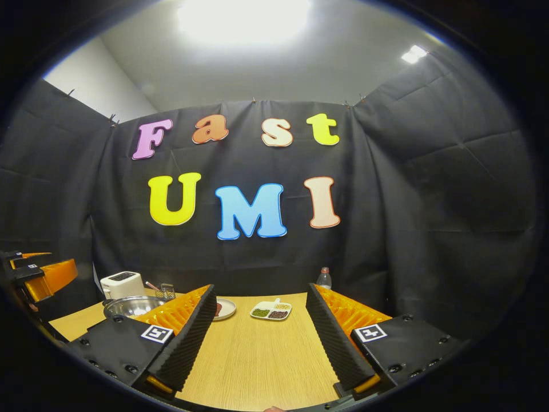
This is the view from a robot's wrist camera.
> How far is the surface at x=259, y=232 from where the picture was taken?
About 36.4 in.
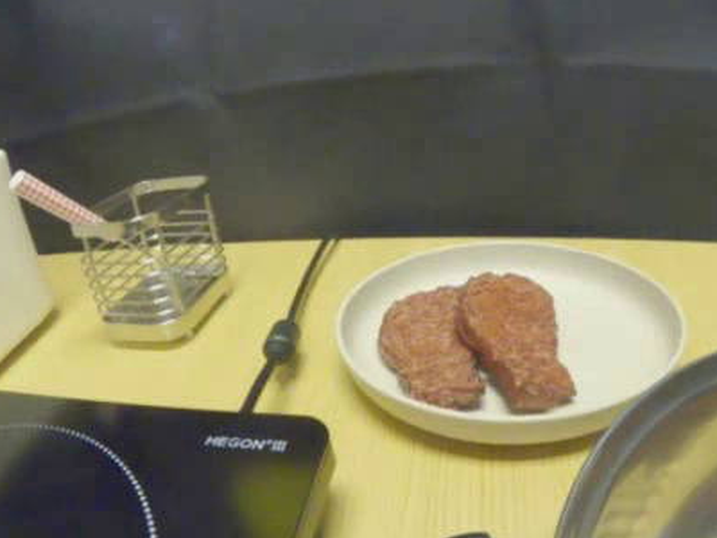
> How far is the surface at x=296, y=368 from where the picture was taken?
About 14.7 in.
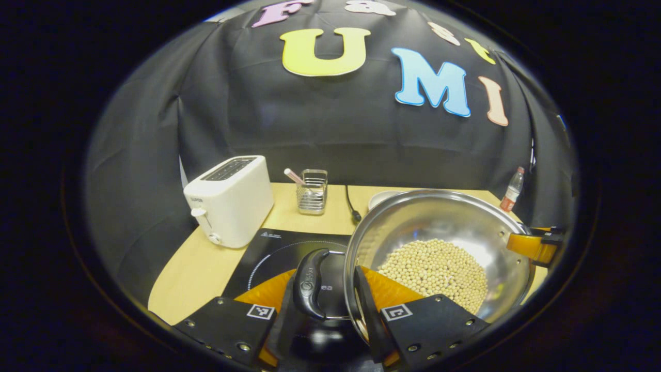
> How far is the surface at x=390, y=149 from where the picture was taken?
About 23.7 in.
